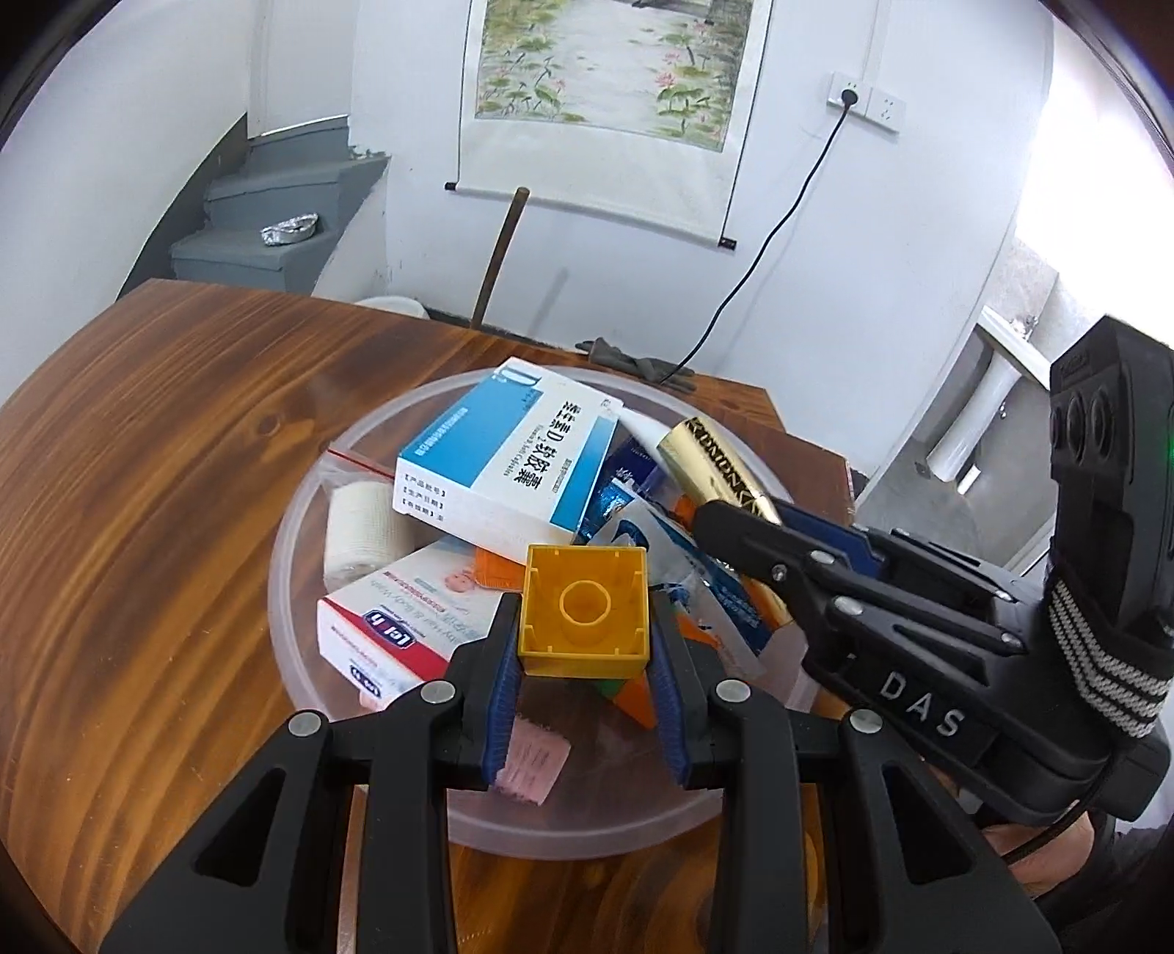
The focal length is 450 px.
> If you faced the camera, which of your ears, left or right, would be farther from the white roll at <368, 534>?
A. left
B. right
A
> Imagine looking back at the camera from the far side of the scene. Would the white roll be on your left or right compared to the yellow toy brick at <585, 597>?
A. left
B. right
B
